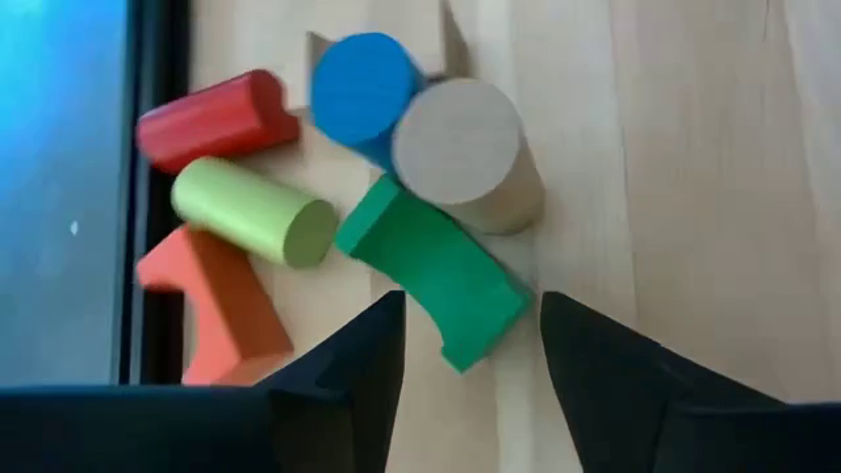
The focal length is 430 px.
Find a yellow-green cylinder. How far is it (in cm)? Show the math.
Position in the image: (250, 210)
Endpoints: (239, 246), (268, 178)
Size in pixels = √((268 − 239)² + (246 − 178)²) = 74 px
Physical size ≈ 2.7 cm
Distance from the camera = focal length × physical size / size in pixels = 430 × 2.7 / 74 = 15.7 cm
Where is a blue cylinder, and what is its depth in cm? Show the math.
Position in the image: (362, 86)
Endpoints: (344, 144), (383, 34)
Size in pixels = √((383 − 344)² + (144 − 34)²) = 117 px
Physical size ≈ 2.9 cm
Distance from the camera = focal length × physical size / size in pixels = 430 × 2.9 / 117 = 10.7 cm
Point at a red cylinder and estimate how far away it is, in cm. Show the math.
Position in the image: (217, 118)
Endpoints: (201, 90), (226, 155)
Size in pixels = √((226 − 201)² + (155 − 90)²) = 70 px
Physical size ≈ 2.7 cm
Distance from the camera = focal length × physical size / size in pixels = 430 × 2.7 / 70 = 16.6 cm
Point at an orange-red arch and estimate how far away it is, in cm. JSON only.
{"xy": [210, 309], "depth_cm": 15.3}
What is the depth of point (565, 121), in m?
0.145
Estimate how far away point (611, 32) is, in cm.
14.3
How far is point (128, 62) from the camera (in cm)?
19.9
